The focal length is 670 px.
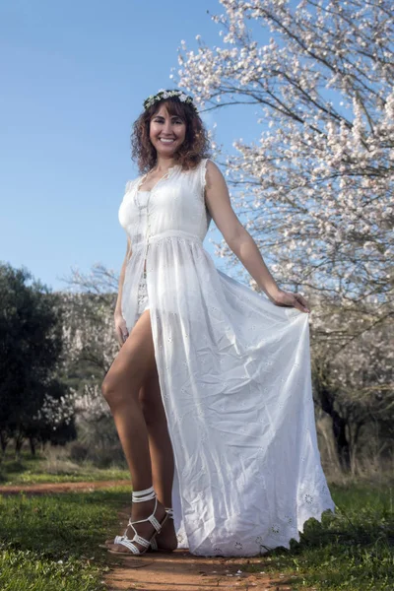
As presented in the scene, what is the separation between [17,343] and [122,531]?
11.8 meters

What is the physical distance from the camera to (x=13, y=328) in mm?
16297

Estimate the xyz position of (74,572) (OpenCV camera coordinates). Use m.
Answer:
(-0.54, 1.22, 2.93)

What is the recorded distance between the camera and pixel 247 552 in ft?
10.9

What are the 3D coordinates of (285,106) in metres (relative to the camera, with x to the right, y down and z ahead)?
(1.04, -2.23, 7.88)

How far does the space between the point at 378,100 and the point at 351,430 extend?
599 inches

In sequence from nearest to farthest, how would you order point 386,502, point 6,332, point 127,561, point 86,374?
1. point 127,561
2. point 386,502
3. point 6,332
4. point 86,374

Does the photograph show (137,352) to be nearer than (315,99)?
Yes

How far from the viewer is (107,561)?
3.24 m

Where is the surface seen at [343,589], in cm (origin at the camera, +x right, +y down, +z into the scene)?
(58, 117, 265)

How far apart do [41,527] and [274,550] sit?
1.43m

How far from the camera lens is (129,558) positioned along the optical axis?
10.9 ft

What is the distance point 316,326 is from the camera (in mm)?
10281

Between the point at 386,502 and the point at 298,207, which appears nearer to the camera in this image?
the point at 386,502

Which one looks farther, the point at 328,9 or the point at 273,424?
the point at 328,9

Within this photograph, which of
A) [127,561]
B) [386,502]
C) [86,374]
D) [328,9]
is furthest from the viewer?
[86,374]

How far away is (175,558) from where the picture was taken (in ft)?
11.0

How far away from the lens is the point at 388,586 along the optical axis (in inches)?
104

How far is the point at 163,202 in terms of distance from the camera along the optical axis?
3.71 meters

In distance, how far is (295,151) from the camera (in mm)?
7820

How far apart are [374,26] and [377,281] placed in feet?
9.58

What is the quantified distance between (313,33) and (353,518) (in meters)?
5.55

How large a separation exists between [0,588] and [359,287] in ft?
22.5
